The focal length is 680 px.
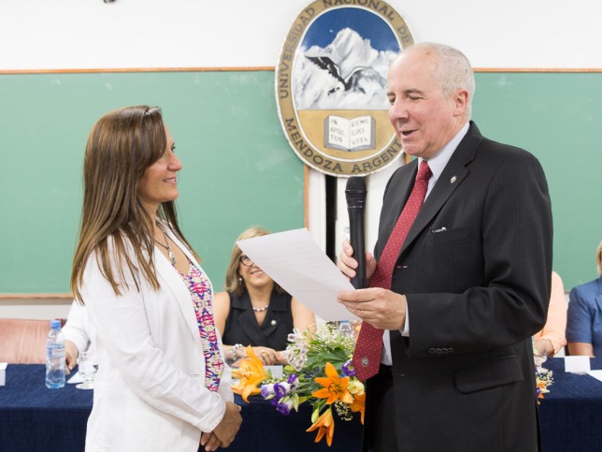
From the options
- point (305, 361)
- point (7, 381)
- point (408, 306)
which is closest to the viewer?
point (408, 306)

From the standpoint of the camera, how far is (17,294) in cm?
384

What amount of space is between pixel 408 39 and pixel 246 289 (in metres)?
1.69

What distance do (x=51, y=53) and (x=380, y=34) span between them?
6.00 ft

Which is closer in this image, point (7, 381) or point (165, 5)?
point (7, 381)

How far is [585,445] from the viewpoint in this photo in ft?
6.74

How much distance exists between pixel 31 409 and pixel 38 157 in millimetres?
2112

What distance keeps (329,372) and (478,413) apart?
0.57 metres

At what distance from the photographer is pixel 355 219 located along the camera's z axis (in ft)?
4.63

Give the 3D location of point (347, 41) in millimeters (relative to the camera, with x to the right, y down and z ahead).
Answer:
(257, -1018, 3789)

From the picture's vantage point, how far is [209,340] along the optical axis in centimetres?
159

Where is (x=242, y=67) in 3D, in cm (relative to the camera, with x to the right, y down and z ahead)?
(-32, -88, 381)

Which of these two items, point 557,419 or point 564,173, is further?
point 564,173

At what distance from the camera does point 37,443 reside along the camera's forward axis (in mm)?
2057

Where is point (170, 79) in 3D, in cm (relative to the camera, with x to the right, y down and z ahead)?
(-72, -81, 381)

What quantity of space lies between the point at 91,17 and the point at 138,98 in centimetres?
51

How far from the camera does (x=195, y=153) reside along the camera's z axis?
3839 millimetres

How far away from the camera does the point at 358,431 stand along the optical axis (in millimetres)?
2040

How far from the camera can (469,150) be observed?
4.68 ft

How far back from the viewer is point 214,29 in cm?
382

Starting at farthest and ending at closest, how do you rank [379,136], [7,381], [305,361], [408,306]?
[379,136]
[7,381]
[305,361]
[408,306]

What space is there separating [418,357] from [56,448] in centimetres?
124

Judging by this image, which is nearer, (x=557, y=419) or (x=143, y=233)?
(x=143, y=233)
